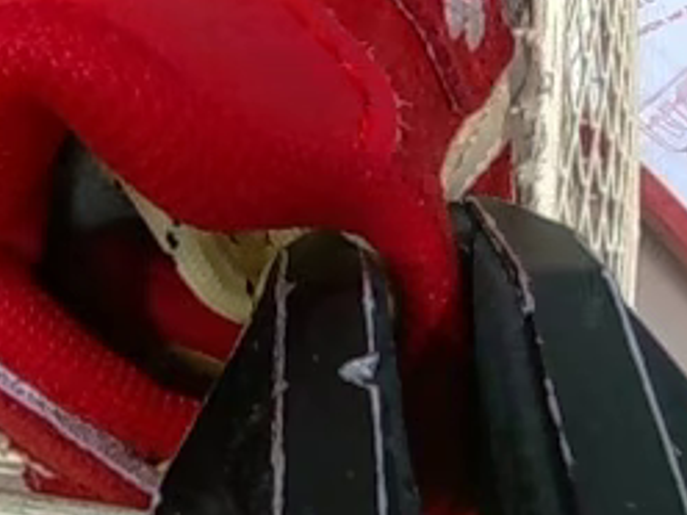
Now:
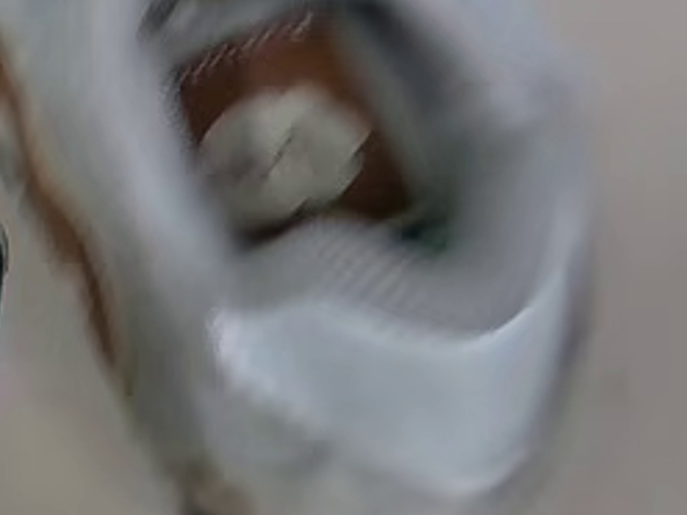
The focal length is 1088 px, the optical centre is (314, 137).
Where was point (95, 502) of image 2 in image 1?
out of view
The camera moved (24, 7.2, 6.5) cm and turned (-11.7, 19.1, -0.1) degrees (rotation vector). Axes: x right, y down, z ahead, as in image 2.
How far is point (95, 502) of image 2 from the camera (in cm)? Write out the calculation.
Match in image 1: out of view, so can't triangulate
Estimated depth ≈ 13.7 cm
